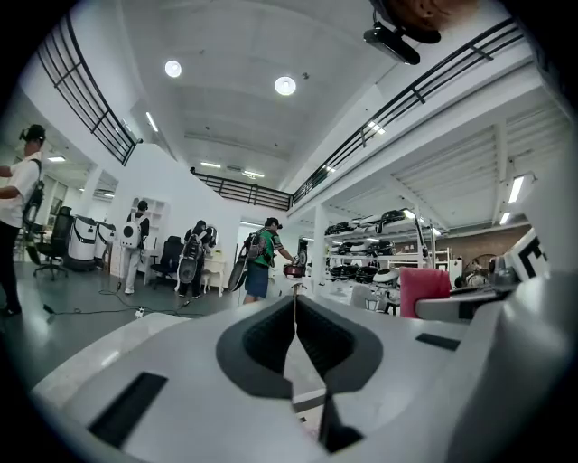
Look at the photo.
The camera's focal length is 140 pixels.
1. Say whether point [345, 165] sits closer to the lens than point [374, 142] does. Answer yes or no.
no
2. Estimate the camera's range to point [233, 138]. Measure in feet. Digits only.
14.8
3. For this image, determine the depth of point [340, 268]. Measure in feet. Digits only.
8.4
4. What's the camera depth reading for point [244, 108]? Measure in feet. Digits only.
11.2
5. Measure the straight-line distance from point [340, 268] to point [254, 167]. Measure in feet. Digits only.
19.0
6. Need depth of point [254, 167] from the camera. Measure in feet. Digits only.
19.8
